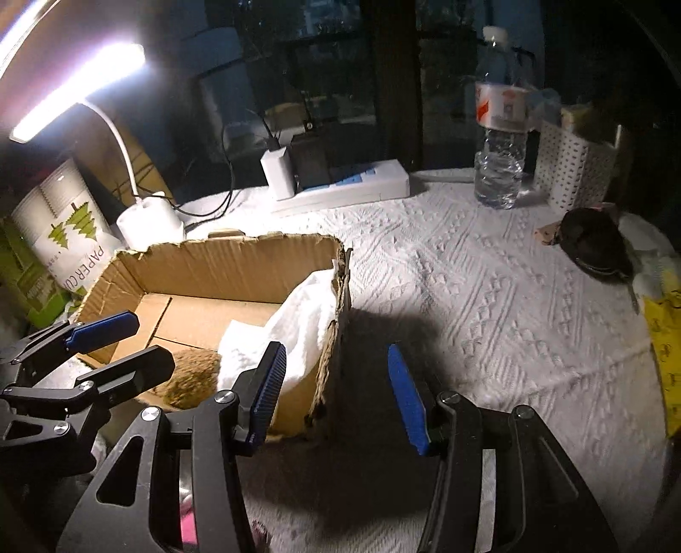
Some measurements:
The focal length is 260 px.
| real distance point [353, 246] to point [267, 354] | 0.178 metres |
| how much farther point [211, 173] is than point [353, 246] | 0.145 metres |
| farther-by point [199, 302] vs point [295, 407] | 0.081 metres |
